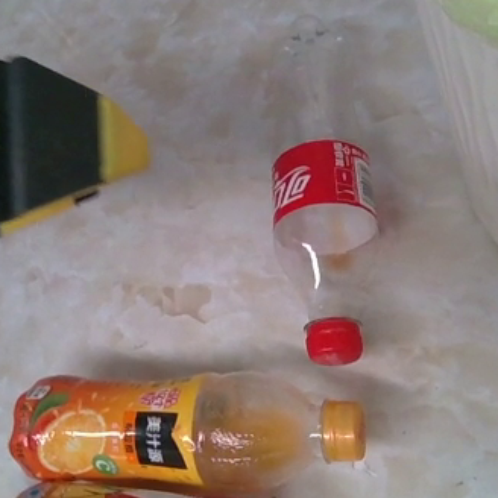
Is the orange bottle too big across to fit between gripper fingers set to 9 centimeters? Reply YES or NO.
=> NO
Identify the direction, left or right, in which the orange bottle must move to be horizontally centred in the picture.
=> right
